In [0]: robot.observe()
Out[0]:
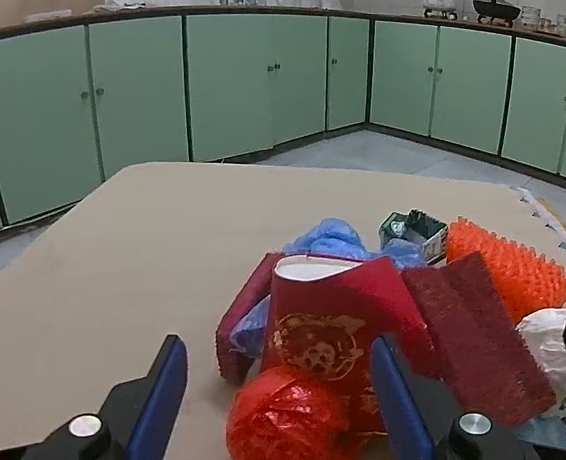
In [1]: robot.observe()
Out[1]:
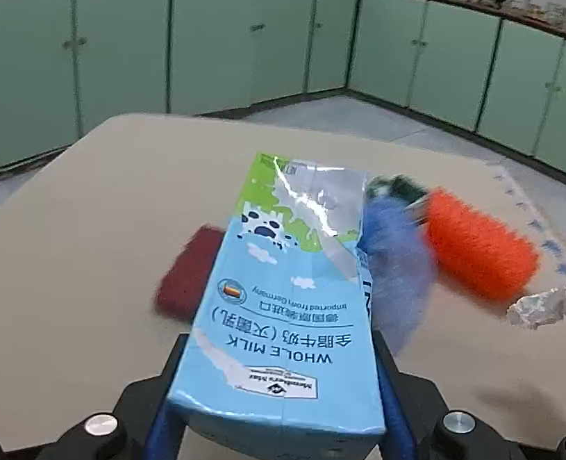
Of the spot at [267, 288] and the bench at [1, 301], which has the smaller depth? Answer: The spot at [267, 288].
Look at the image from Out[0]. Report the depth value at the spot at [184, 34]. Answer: Roughly 1.608m.
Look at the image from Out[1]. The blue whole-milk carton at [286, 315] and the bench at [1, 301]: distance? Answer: Roughly 0.222m.
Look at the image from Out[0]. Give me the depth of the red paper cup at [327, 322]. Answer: Roughly 0.162m.
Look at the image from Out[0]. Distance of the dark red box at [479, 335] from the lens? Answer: Roughly 0.160m.
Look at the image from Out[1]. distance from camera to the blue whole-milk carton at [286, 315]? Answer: Roughly 0.114m.
